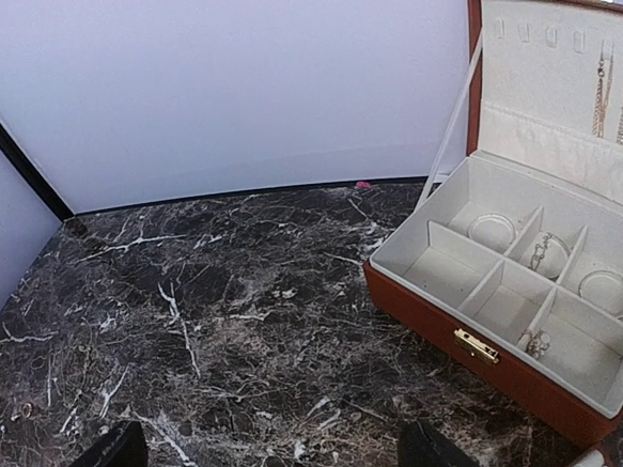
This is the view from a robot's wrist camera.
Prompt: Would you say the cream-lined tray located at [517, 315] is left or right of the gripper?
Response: Right.

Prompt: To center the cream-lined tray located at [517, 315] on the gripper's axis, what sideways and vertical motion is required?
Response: Right 21cm / down 7cm.

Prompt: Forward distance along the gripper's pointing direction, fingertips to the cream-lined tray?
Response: About 15cm.

